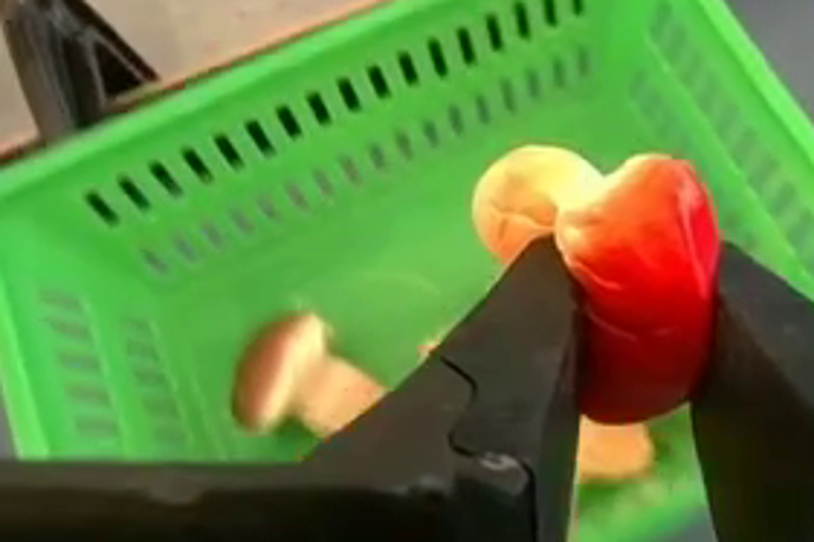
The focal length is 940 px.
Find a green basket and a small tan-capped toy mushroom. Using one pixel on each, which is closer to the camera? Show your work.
Green basket: at (259, 198), depth ~ 21.5 cm
Small tan-capped toy mushroom: at (296, 384), depth ~ 19.2 cm
Compare the depths: 19.2 < 21.5
Closer to the camera: small tan-capped toy mushroom
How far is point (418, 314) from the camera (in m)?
0.22
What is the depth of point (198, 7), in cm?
133.8
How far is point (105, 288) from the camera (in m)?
0.20
